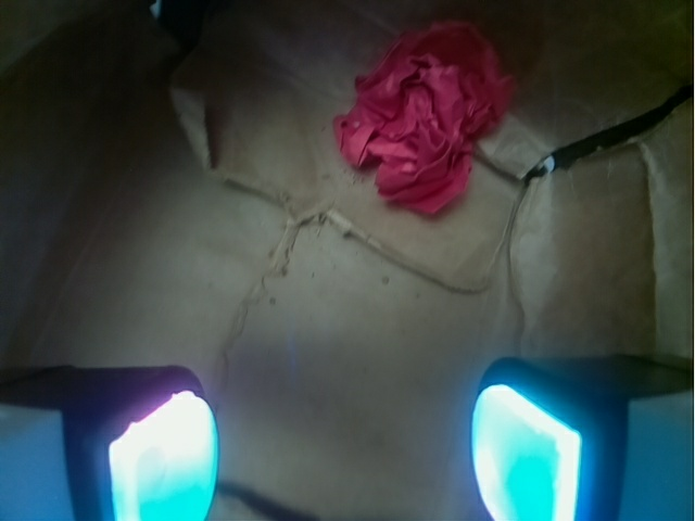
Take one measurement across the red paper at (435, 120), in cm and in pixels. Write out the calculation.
True span ≈ 5.1 cm
Edge pixels: (380, 63), (471, 157)
Span in the image = √((471 - 380)² + (157 - 63)²) = 131 px
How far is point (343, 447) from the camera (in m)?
0.135
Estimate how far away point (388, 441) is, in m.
0.137
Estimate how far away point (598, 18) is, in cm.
9.5
